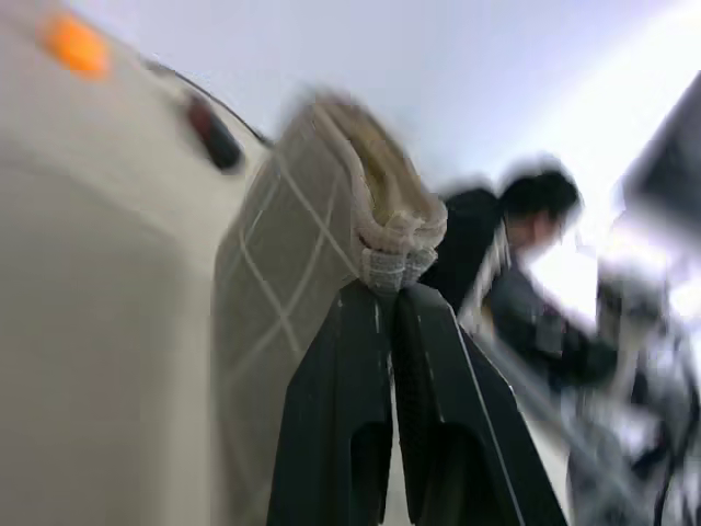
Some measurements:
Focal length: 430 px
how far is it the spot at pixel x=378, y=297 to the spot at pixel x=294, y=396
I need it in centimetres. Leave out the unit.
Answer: 3.0
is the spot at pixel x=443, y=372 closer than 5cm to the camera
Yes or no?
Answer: no
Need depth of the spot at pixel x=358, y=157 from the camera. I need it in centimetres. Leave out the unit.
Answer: 12.8
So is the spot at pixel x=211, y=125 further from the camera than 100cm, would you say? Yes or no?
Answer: no
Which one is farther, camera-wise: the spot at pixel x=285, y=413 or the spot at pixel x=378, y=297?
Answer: spot at pixel x=378, y=297
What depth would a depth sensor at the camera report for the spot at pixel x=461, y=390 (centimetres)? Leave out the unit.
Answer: 6.3
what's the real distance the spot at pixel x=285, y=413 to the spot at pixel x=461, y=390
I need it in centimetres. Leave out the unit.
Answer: 2.6
